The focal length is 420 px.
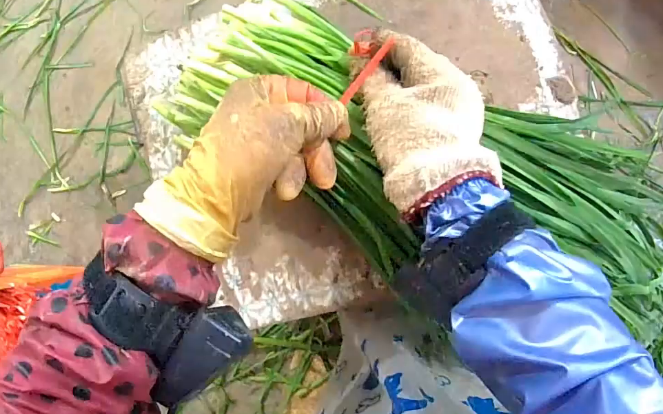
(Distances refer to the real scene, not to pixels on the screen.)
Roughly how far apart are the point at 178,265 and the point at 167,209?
0.030 meters

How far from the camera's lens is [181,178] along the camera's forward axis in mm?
221

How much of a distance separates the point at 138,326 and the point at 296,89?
0.559 ft

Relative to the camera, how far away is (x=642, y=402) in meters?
0.154

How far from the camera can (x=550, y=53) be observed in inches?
14.65

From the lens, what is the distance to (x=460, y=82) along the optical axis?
26.3cm

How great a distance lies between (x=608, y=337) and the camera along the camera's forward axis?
0.182m

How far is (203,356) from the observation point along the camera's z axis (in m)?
0.217

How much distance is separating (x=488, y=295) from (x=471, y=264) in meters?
0.022

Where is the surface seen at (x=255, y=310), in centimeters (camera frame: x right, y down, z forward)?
(-7.2, 9.7, 38.6)

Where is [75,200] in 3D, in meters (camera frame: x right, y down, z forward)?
(-0.477, -0.033, 0.698)

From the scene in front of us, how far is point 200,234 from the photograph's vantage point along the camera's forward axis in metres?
0.216

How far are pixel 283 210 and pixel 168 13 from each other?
0.533 metres

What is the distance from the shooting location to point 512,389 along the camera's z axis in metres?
0.207

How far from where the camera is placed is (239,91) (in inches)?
9.54

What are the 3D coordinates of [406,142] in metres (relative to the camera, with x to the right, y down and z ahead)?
(0.046, -0.041, 0.259)
